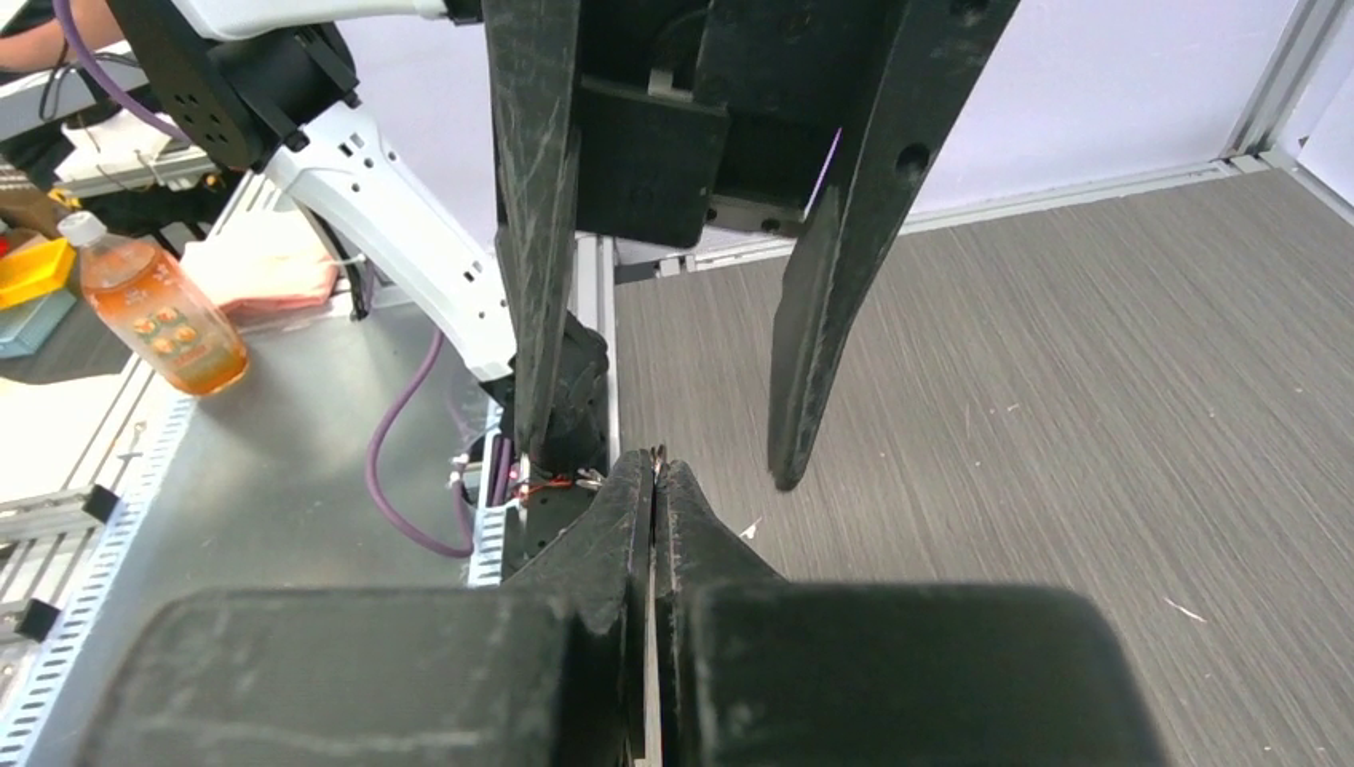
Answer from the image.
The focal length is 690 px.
Input: width check, the orange bottle seen at column 152, row 307 vs 20 cm: is it wider
True or false?
Output: False.
